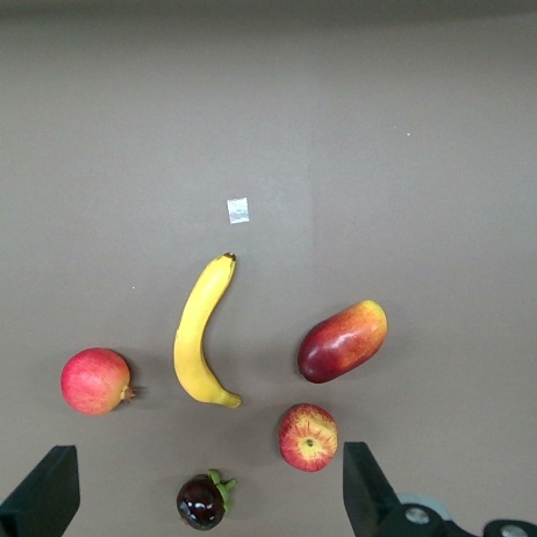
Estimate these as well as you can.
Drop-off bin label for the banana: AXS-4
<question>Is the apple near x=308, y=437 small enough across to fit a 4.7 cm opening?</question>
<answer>no</answer>
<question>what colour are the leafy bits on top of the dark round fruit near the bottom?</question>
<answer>They are green.</answer>
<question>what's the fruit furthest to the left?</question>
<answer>a pomegranate</answer>
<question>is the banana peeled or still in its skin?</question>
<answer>The banana is still in its skin.</answer>
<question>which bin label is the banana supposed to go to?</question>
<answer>The banana goes to bin AXS-4.</answer>
